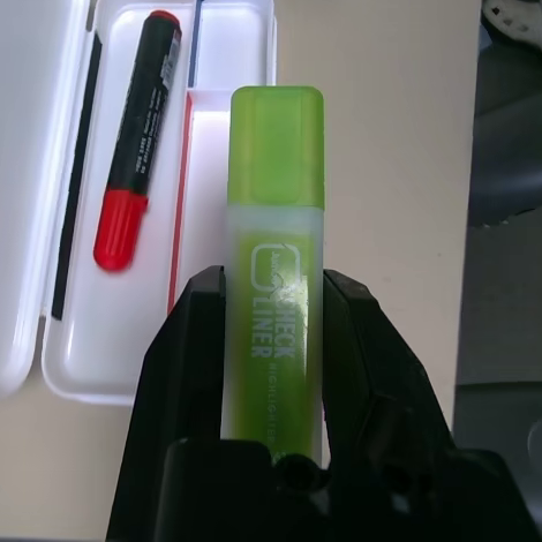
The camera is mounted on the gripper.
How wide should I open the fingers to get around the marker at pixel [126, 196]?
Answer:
Approximately 1.6 centimeters.
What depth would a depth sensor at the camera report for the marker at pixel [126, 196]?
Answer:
I'd say 18.9 centimeters.
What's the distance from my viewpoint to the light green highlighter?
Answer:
Approximately 10.3 centimeters.
